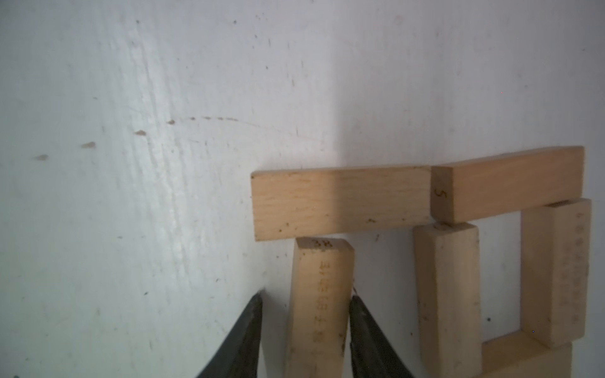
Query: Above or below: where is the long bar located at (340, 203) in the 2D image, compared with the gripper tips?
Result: The long bar located at (340, 203) appears above the gripper tips in the 2D image.
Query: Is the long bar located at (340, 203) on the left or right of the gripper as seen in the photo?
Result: Right for the long bar located at (340, 203).
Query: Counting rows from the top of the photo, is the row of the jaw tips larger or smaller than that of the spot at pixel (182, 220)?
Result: The row number is larger for the jaw tips.
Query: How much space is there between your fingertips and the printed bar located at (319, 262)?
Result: It's 1.0 inches.
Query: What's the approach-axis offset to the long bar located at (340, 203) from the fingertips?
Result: 0.5 inches along the approach axis.
